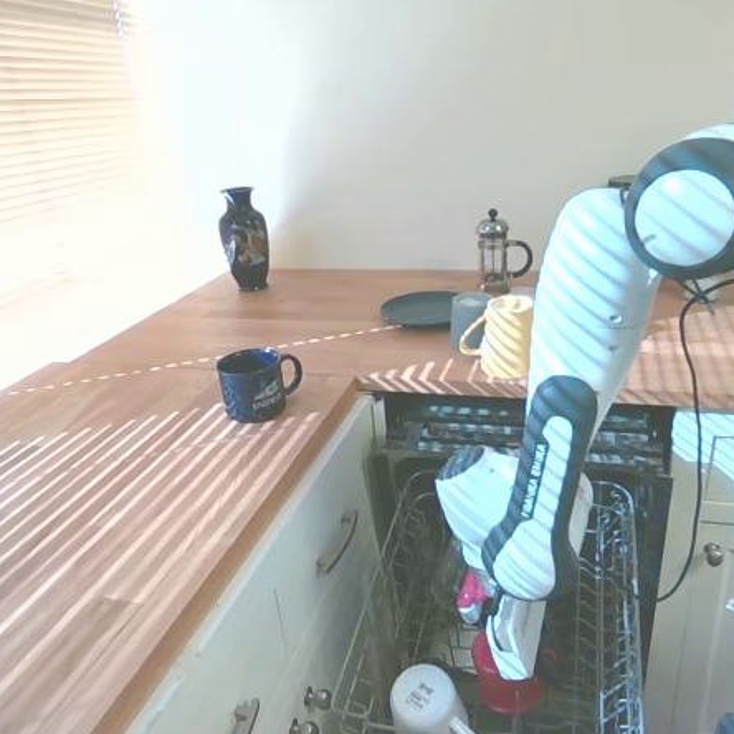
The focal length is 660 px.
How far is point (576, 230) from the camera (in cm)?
60.1
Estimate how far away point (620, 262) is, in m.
0.586
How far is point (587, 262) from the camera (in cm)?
59.6
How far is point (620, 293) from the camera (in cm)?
59.7
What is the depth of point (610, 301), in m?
0.600
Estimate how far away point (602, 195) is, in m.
0.596
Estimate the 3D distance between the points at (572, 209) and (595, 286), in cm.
7.7
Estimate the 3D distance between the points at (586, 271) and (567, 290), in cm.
2.5
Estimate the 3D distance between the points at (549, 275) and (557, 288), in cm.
1.9
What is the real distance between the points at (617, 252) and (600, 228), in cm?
2.5
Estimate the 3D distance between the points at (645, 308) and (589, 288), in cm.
6.0
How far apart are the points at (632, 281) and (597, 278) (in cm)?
3.1
